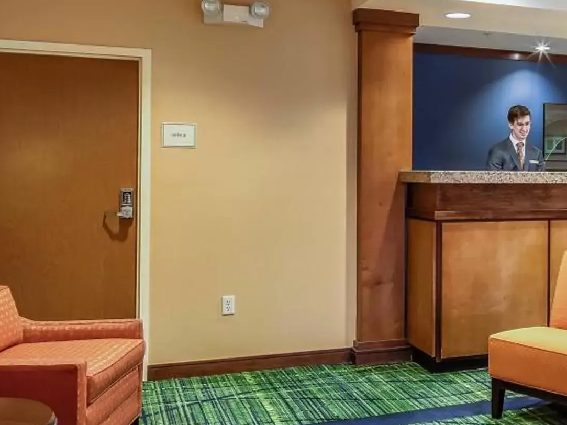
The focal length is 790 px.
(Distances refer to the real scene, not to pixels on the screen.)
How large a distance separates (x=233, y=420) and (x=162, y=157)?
5.48ft

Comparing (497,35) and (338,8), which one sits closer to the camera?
(338,8)

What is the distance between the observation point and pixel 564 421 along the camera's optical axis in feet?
12.2

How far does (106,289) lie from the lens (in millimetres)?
4906

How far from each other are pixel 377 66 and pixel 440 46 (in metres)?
3.12

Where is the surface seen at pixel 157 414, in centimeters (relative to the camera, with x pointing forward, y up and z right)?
(420, -103, -61)

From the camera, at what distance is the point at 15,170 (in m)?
4.81

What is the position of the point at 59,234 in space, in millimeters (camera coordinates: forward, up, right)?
(4858, -133, -1228)

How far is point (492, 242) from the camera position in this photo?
4.75 m

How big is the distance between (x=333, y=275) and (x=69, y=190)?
5.35 ft

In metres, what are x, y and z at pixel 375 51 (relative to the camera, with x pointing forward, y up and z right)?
(5.08, 1.03, 0.61)

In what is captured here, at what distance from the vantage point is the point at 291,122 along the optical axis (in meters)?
5.07

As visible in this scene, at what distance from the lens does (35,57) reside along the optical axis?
4.84 metres

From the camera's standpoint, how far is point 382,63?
509cm

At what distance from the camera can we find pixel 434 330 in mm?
4713

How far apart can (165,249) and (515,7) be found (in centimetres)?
258

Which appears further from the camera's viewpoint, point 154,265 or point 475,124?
point 475,124

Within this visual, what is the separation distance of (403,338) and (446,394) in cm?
92

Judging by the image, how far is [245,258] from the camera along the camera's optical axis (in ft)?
16.5

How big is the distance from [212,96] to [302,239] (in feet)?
3.39

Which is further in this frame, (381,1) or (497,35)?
(497,35)
